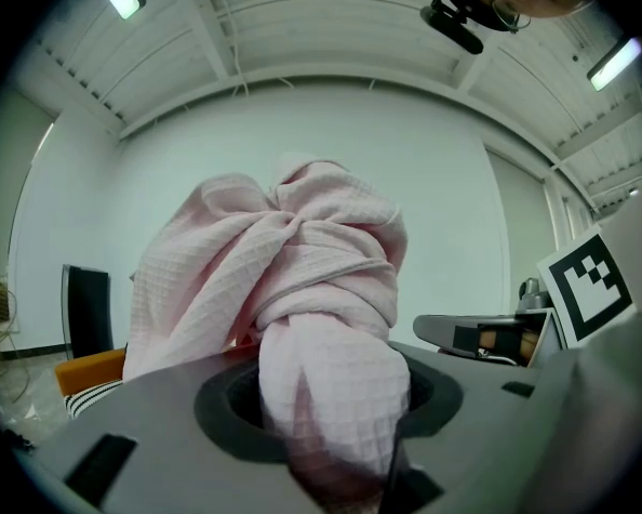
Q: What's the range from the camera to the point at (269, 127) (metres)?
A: Maybe 0.837 metres.
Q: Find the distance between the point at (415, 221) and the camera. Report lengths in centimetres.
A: Approximately 70.8 centimetres.
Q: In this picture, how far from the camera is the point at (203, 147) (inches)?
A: Looks like 33.0 inches.
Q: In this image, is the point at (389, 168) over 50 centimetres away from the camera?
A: yes
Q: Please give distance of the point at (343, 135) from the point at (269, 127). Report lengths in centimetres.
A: My estimate is 45.5 centimetres.
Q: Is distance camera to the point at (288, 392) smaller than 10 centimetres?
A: yes
